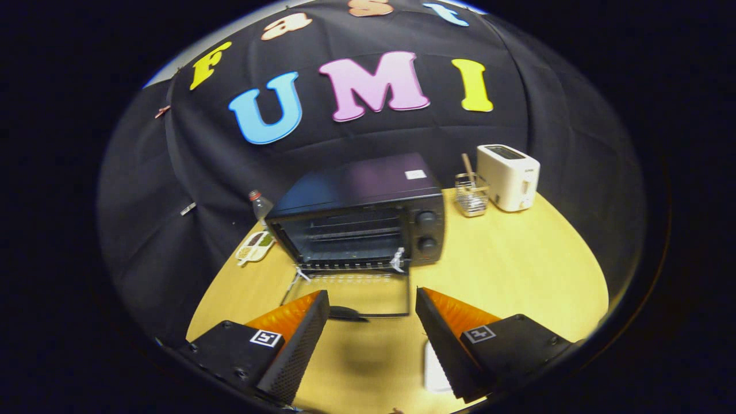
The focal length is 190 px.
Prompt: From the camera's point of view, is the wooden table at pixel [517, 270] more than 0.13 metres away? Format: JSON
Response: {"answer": true}

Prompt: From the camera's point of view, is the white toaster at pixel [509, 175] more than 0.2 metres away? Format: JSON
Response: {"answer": true}

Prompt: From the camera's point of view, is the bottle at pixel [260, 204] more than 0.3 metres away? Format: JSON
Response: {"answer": true}

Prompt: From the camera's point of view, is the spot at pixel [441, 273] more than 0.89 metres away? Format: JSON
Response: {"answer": false}

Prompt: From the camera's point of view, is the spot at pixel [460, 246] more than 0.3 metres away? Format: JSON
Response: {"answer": true}

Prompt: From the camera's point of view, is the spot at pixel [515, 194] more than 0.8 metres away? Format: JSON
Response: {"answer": false}

